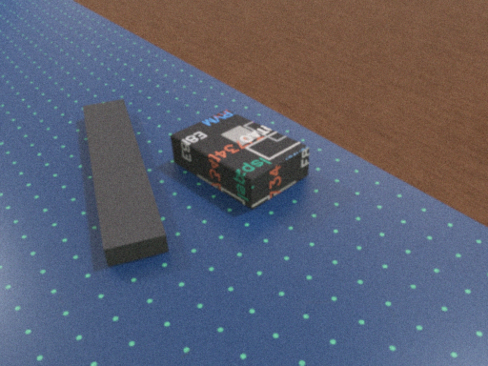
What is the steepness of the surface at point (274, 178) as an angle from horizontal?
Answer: 90°
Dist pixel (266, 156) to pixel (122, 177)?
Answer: 3.4 inches
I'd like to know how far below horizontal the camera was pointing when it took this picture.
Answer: 34°
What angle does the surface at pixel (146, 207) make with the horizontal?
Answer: 0°
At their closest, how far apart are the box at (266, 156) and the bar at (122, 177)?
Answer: 0.8 inches
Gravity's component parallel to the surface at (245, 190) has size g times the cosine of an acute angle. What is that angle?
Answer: 0°
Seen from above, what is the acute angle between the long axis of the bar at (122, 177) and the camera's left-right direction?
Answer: 72°
